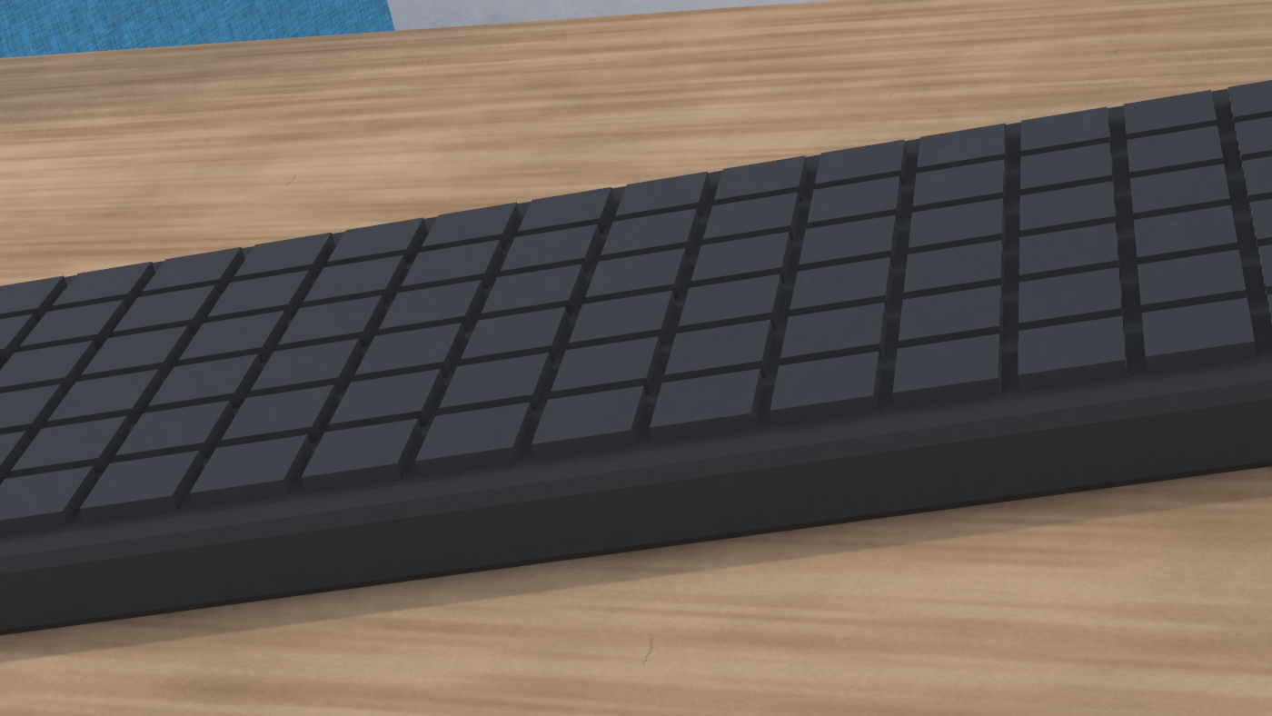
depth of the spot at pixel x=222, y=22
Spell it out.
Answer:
Two hundred ten centimetres.
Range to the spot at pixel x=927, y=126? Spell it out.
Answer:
Fifty-seven centimetres.
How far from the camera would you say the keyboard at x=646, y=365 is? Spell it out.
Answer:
Forty-four centimetres.
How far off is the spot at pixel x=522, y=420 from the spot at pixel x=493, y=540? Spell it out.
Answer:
Two centimetres.
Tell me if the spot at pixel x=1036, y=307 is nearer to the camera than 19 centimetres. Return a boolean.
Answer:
False
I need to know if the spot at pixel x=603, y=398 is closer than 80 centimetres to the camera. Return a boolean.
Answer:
True
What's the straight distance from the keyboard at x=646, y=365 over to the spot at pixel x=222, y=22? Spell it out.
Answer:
One hundred seventy-one centimetres.
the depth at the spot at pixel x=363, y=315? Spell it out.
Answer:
Forty-nine centimetres.
